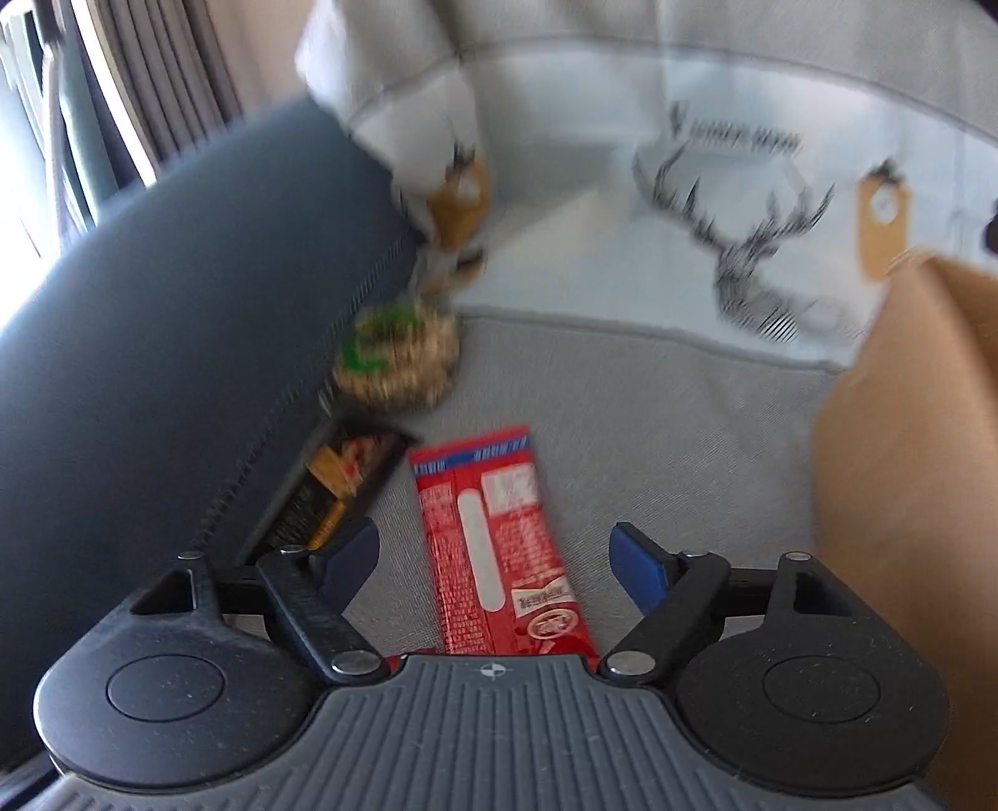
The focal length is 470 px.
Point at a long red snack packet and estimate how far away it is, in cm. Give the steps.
Position in the image: (493, 536)
Edges: (432, 573), (554, 543)
Span in the image = √((554 − 432)² + (573 − 543)²) = 126 px
True span ≈ 5.7 cm
Distance = focal length × true span / span in the image = 470 × 5.7 / 126 = 21.3 cm
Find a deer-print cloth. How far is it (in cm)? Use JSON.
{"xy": [749, 249], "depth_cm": 33.7}
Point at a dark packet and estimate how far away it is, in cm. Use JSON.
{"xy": [337, 480], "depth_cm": 24.5}
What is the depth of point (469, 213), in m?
0.387
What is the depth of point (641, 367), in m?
0.269
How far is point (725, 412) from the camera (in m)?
0.241
